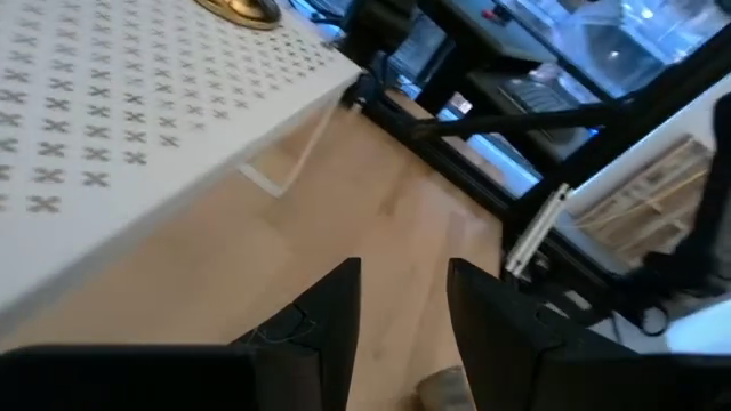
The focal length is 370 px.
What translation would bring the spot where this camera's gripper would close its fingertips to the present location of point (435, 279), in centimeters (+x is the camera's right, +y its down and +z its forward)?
(6.8, 6.3, 32.2)

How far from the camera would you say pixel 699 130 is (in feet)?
8.74

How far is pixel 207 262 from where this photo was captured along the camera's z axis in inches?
11.59

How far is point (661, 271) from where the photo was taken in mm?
585

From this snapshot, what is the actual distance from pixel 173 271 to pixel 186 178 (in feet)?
0.54

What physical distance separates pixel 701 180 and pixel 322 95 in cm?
357.1

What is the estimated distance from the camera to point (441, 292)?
16.56 inches

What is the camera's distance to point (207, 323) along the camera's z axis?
0.26m

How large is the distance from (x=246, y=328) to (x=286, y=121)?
164mm

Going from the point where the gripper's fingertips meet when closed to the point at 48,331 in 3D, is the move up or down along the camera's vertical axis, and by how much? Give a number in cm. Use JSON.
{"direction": "down", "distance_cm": 5.3}

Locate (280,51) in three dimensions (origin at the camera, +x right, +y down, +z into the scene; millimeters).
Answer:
(-58, -103, 240)

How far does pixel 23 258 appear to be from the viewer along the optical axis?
0.10 metres

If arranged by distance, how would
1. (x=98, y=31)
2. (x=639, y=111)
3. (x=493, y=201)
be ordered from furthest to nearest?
(x=493, y=201) > (x=639, y=111) > (x=98, y=31)

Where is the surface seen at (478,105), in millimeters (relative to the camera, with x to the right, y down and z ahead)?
(259, -246, 876)

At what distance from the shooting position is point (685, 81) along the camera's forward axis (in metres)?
0.43

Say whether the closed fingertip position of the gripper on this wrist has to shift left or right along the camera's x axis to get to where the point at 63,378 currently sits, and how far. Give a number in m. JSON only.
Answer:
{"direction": "left", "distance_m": 0.040}

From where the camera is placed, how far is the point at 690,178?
277.5 cm

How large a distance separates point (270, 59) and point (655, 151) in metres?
3.47

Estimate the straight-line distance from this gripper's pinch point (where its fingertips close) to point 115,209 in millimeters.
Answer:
95

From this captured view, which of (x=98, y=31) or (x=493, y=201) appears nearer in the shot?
(x=98, y=31)

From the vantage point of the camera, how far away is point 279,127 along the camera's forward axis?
195 millimetres

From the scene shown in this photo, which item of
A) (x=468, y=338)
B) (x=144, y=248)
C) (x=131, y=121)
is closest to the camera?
(x=468, y=338)

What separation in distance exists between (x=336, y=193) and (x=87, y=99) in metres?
0.30

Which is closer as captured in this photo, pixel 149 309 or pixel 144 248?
pixel 149 309

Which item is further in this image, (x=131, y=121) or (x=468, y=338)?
(x=131, y=121)

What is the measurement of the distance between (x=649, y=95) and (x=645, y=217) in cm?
318.2

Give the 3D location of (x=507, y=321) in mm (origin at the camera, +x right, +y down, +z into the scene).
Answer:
(26, 21, 69)
